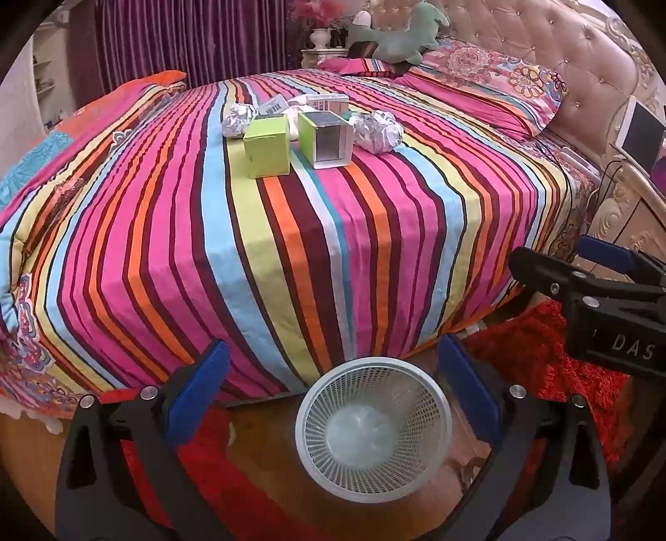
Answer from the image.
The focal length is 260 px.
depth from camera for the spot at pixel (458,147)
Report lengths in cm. 37.6 centimeters
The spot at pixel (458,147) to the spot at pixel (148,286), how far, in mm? 498 millimeters
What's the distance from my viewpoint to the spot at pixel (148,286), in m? 0.207 meters
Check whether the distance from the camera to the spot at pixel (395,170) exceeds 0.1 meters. Yes
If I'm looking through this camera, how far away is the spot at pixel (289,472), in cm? 44.6 centimeters
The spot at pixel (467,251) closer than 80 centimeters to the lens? Yes
